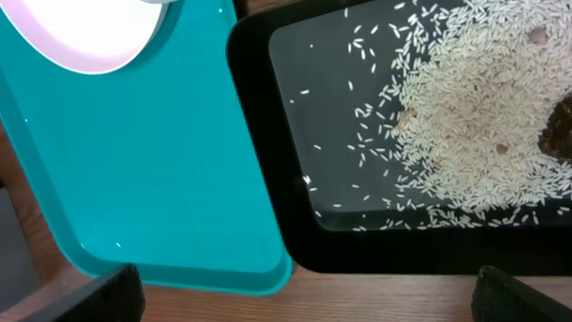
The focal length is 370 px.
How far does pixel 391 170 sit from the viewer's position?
0.262 metres

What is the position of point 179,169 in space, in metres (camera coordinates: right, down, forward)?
(-0.097, 0.008, 0.344)

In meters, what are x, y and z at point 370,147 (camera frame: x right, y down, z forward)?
(0.061, -0.009, 0.262)

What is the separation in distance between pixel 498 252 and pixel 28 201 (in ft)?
1.650

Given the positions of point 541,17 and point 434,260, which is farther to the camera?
point 434,260

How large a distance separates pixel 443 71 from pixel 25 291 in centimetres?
55.7

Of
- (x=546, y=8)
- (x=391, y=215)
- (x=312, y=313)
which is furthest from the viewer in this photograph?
(x=312, y=313)

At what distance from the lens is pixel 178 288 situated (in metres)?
0.413

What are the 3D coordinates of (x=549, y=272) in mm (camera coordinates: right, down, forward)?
(163, 69, 218)

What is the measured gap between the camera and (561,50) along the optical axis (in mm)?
193

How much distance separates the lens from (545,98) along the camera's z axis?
0.669ft

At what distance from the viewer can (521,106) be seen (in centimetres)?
21.0

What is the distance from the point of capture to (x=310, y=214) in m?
0.304

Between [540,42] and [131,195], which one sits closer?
[540,42]

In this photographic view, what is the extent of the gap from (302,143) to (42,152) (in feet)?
1.014

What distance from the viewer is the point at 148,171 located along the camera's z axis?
0.361 m

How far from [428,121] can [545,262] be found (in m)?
0.114

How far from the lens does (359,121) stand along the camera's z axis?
0.258 m

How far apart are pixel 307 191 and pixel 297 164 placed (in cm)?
2.4

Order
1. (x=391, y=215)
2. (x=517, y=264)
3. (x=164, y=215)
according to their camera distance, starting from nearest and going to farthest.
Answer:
(x=517, y=264) → (x=391, y=215) → (x=164, y=215)

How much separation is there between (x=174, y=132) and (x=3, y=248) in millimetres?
299

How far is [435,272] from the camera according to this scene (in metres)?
0.246

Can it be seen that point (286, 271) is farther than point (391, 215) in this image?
Yes
